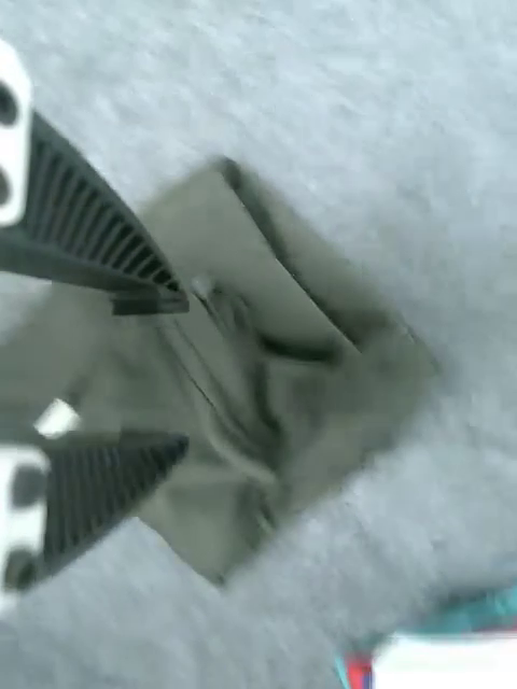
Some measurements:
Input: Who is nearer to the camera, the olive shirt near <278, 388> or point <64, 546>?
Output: Point <64, 546>.
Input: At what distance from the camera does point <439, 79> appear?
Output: 0.224 m.
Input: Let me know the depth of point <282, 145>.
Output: 0.226 m.
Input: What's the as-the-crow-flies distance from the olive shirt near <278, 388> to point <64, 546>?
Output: 0.146 m.
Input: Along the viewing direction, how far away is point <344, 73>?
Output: 0.226 m.
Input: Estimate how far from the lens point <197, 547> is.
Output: 0.224 m.
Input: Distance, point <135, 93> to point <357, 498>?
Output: 0.215 m.
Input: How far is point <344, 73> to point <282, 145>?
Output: 0.043 m.
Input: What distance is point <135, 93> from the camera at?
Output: 0.231 m.
